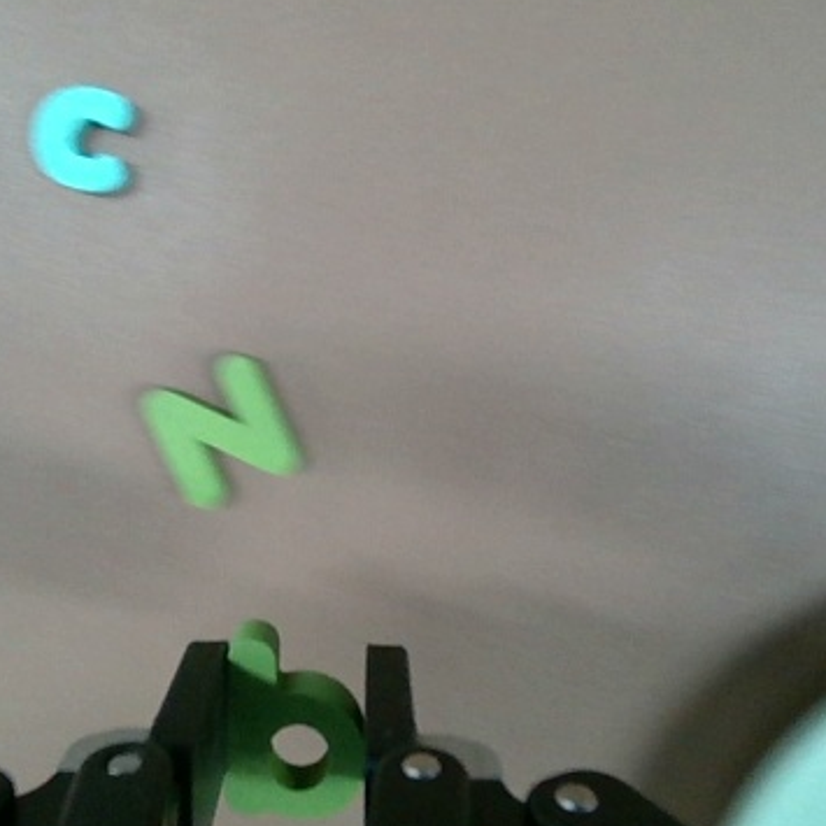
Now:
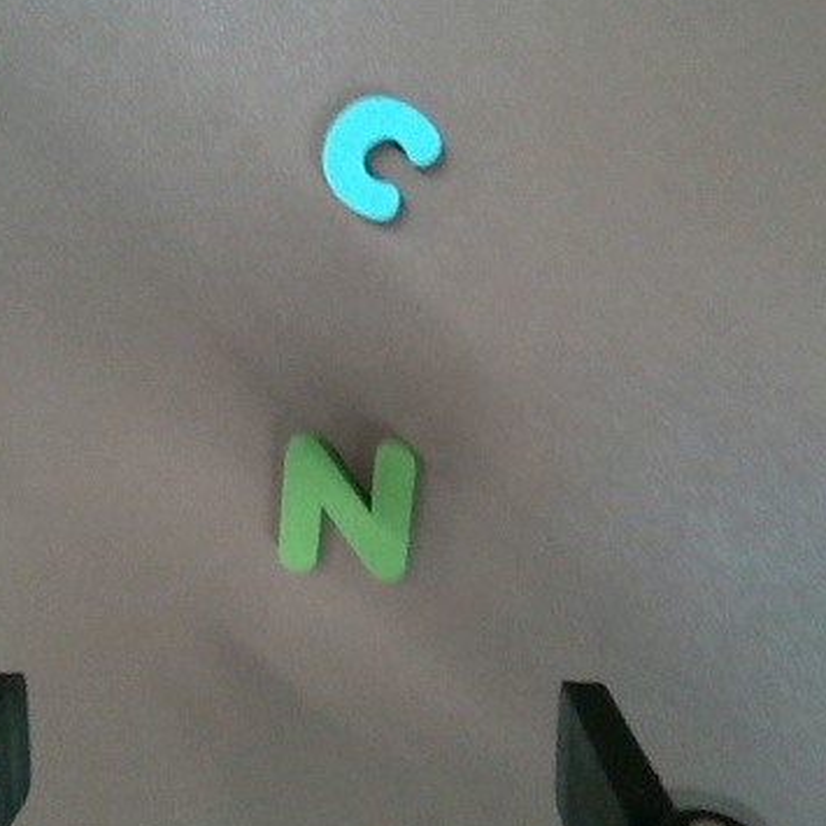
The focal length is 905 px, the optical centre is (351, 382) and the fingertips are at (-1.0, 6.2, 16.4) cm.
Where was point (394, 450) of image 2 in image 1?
[230, 363]
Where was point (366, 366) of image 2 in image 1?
[171, 309]
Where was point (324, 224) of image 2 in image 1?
[75, 216]
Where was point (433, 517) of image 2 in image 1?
[300, 398]
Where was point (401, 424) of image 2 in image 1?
[226, 341]
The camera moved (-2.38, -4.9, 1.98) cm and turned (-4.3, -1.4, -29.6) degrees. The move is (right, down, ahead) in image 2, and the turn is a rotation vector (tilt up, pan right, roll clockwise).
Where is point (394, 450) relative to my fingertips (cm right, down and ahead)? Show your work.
In image 1: (230, 363)
Lens distortion: small
With the camera's turn undone = (230, 363) rotated by (4.3, 1.4, 29.6) degrees = (293, 246)
Disparity in y = 246 - 450 = -204 px
Pixels from centre = 246 - 382 = -136 px
Depth = (focal length · move down - pixels from centre · move ahead) / disparity = (905 · (-4.9) - (-136) · 1.98) / (-204) = (-4434.5 - (-269.28)) / (-204) = -4165.22 / (-204) = 20.4 cm
Right of the camera = (x - centre x) · depth / focal length = (394 - 351) · 20.4 / 905 = 1.0 cm
Down from the camera = (y - centre y) · depth / focal length = (450 - 382) · 20.4 / 905 = 1.5 cm
From the fingertips = (right, down, depth) - fingertips = (1.0, 1.5, 20.4) - (-1.0, 6.2, 16.4) = (2.0, -4.7, 4.0) cm
If I closed now, would that point be between the fingertips? no
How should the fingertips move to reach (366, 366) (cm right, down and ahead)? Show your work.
In image 1: (171, 309)
Lens distortion: small
With the camera's turn undone = (171, 309) rotated by (4.3, 1.4, 29.6) degrees = (268, 169)
Disparity in y = 169 - 366 = -197 px
Pixels from centre = 169 - 382 = -213 px
Depth = (focal length · move down - pixels from centre · move ahead) / disparity = (905 · (-4.9) - (-213) · 1.98) / (-197) = (-4434.5 - (-421.74)) / (-197) = -4012.76 / (-197) = 20.4 cm
Right of the camera = (x - centre x) · depth / focal length = (366 - 351) · 20.4 / 905 = 0.3 cm
Down from the camera = (y - centre y) · depth / focal length = (366 - 382) · 20.4 / 905 = -0.4 cm
From the fingertips = (right, down, depth) - fingertips = (0.3, -0.4, 20.4) - (-1.0, 6.2, 16.4) = (1.3, -6.6, 4.0) cm
If I closed now, would that point be between the fingertips? no
